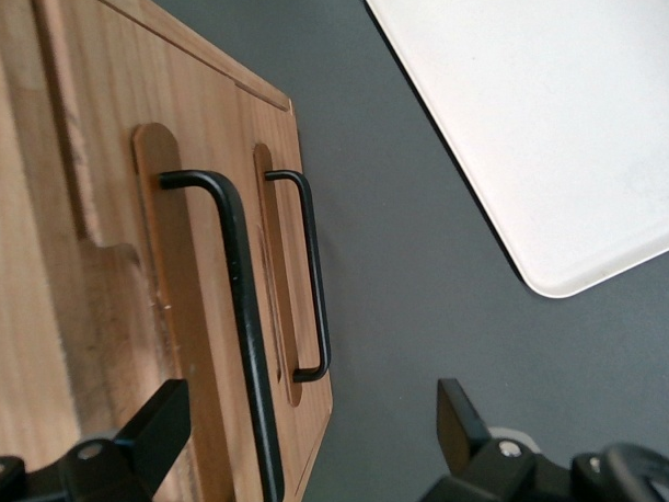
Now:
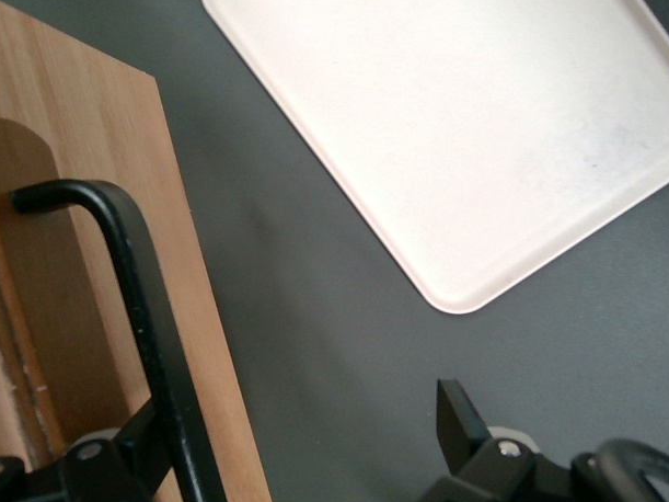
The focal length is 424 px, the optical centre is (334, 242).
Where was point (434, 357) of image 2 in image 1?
[521, 334]
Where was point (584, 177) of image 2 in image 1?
out of view
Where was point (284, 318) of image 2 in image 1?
[390, 283]
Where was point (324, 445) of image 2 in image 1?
[408, 401]
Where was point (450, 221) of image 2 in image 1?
[557, 215]
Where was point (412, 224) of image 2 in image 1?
[522, 213]
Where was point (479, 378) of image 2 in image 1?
[559, 358]
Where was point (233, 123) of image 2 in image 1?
[371, 103]
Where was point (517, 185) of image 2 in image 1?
[624, 190]
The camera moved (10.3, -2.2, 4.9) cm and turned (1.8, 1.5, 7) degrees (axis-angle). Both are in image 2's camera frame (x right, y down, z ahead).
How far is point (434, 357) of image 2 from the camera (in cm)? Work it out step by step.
Same point in image 1: (521, 334)
Lens distortion: small
Corrected for the turn = (521, 334) rotated by (-1.8, -1.5, -7) degrees = (520, 324)
Disparity in x = 520 - 434 = 86 px
Pixels from centre = 520 - 334 = 186 px
Depth = (focal length * move right - pixels from centre * move ahead) / disparity = (424 * 10.3 - 186 * 4.9) / 86 = (4367.2 - 911.4) / 86 = 3455.8 / 86 = 40.2 cm
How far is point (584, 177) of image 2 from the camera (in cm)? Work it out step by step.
Same point in image 1: out of view, so can't triangulate
Estimated depth ≈ 35.4 cm
